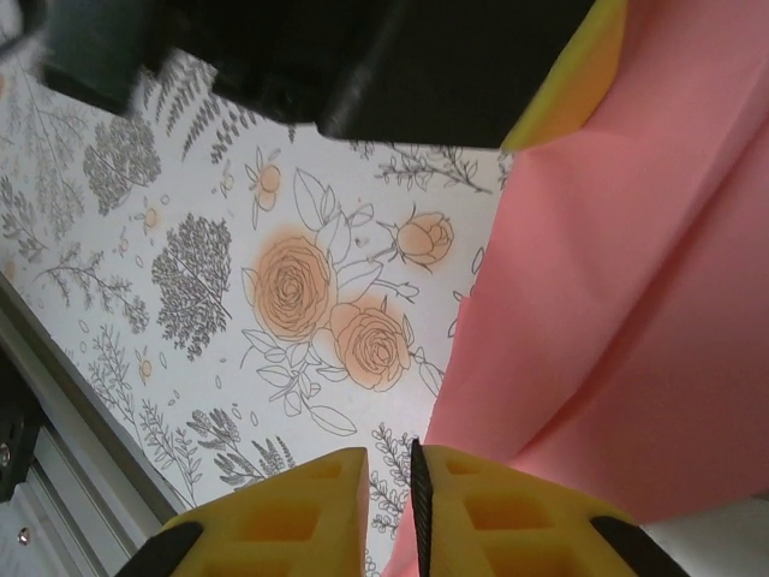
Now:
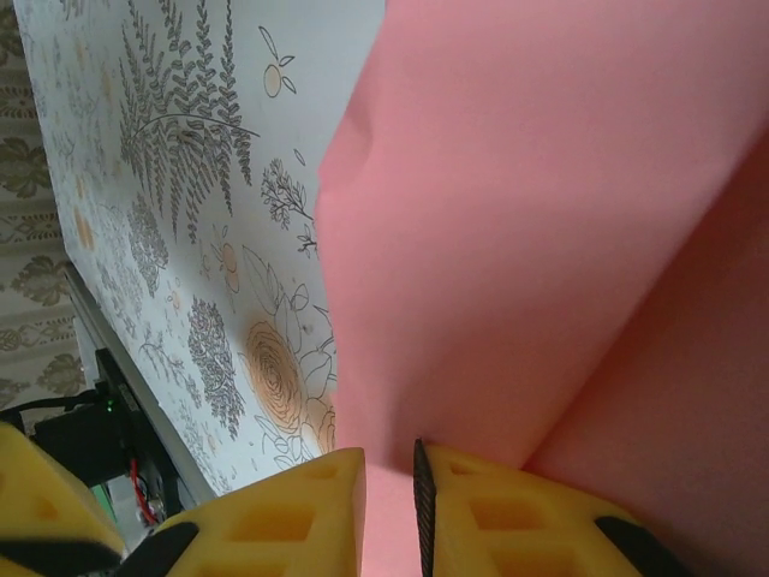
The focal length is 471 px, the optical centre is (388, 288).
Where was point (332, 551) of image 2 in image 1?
on the gripper
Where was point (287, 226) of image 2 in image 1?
[369, 156]
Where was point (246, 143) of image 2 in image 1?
hidden
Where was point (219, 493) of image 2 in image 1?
[131, 427]
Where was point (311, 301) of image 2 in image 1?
[376, 218]
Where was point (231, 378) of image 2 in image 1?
[218, 294]
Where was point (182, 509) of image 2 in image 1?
[31, 465]
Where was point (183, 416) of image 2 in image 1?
[99, 346]
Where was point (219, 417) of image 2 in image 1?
[175, 338]
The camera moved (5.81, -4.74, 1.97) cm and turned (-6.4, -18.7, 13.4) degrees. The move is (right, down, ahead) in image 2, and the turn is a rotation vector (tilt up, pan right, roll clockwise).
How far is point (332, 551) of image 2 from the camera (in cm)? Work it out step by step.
In image 1: it moves with the camera, so can't triangulate
Depth by eye ≈ 5.6 cm
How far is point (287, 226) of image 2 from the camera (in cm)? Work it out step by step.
In image 1: (369, 156)
Lens distortion: small
With the camera's turn undone = (369, 156) rotated by (6.4, 18.7, -13.4) degrees = (488, 82)
Parallax in x = 488 − 287 = 201 px
Pixels from centre = 488 − 388 = 100 px
Depth = (focal length × move right − pixels from centre × move ahead) / parallax = (471 × 5.81 − 100 × 1.97) / 201 = (2736.51 − 197) / 201 = 2539.51 / 201 = 12.6 cm
